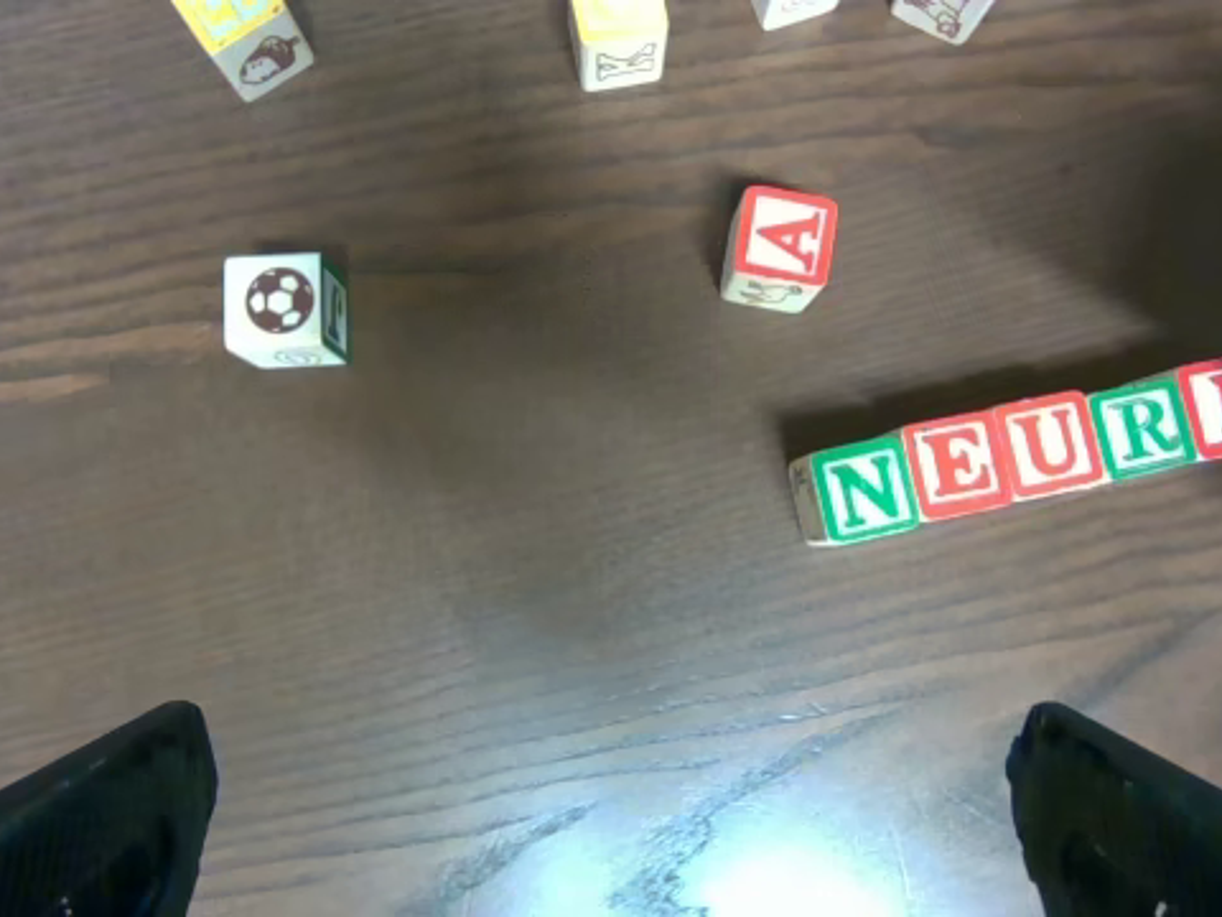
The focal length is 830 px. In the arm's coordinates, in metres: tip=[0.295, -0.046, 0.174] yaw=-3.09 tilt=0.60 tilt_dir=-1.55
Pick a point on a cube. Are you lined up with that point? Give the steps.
Cube: at (625, 49)
Where the gripper would land if it went straight down: (587, 640)
Offset right in the image ~ 0.010 m
Offset up in the image ~ 0.194 m
Image right, in the arm's axes = (cos(yaw), sin(yaw)) = (cos(-3.09), sin(-3.09)) = (-0.999, -0.052)
Image up, in the arm's axes = (-sin(yaw), cos(yaw)) = (0.052, -0.999)
Move = offset right * image right + offset up * image up = 0.010 * (-0.999, -0.052) + 0.194 * (0.052, -0.999) = (0.000, -0.194) m
Goal = tip + move = (0.295, -0.046) + (0.000, -0.194) = (0.295, -0.240) m
Length of the move = sqrt(0.000**2 + (-0.194)**2) = 0.194 m
Lined up (within 0.02 m)? 0.194 >= 0.02, so no
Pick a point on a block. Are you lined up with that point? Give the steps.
Block: at (283, 289)
Where the gripper would land if it went straight down: (587, 640)
Offset right in the image ~ -0.095 m
Offset up in the image ~ 0.107 m
Image right, in the arm's axes = (cos(yaw), sin(yaw)) = (cos(-3.09), sin(-3.09)) = (-0.999, -0.052)
Image up, in the arm's axes = (-sin(yaw), cos(yaw)) = (0.052, -0.999)
Move = offset right * image right + offset up * image up = -0.095 * (-0.999, -0.052) + 0.107 * (0.052, -0.999) = (0.100, -0.102) m
Goal = tip + move = (0.295, -0.046) + (0.100, -0.102) = (0.395, -0.148) m
Length of the move = sqrt(0.100**2 + (-0.102)**2) = 0.143 m
Lined up (within 0.02 m)? 0.143 >= 0.02, so no
